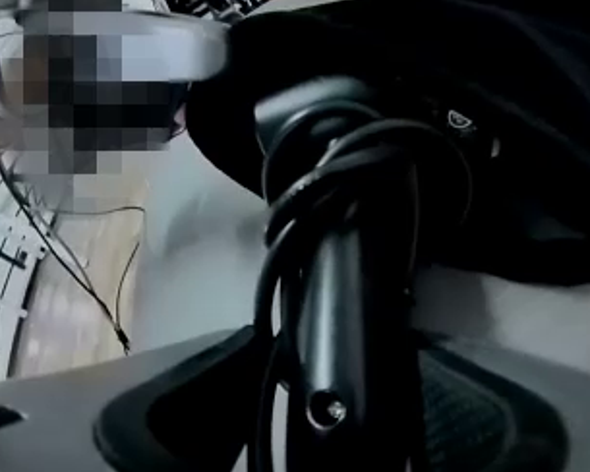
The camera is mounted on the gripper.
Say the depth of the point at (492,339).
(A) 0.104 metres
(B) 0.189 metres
A
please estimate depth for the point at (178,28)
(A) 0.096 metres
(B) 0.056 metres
A
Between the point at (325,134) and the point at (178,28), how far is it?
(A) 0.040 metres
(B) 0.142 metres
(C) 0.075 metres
C
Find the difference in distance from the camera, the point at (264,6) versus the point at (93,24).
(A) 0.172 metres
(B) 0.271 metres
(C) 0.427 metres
C
